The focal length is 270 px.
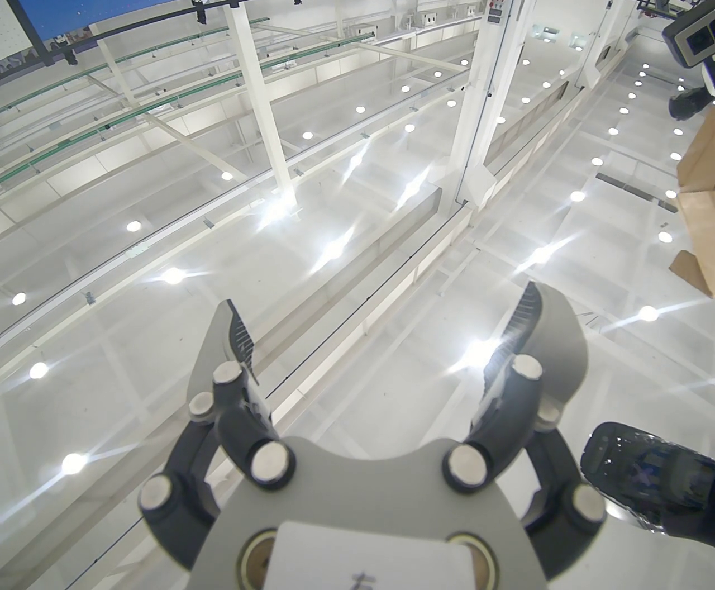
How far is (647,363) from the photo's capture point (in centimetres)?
349.6

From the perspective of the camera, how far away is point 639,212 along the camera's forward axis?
15.171 ft

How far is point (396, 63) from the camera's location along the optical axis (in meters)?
6.023

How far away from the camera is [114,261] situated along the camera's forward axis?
3.580m

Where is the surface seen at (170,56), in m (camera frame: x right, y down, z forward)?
(-2.994, -3.416, 3.655)

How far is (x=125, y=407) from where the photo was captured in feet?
11.407

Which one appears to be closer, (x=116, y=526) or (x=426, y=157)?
(x=116, y=526)

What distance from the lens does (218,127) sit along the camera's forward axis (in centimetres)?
459.8

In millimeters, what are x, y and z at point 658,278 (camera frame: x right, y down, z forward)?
(4510, -74, 3991)

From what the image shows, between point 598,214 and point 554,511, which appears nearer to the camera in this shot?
point 554,511

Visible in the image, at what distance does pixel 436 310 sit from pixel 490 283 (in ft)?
3.316

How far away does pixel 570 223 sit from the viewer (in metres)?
4.836

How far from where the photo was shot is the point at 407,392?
3.949 m

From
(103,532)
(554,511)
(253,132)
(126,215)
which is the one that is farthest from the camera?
(253,132)

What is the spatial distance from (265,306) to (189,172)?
281.5 cm

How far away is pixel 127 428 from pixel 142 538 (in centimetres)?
136.5

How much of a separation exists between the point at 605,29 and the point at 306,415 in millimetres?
9292

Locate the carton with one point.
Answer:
(698,196)
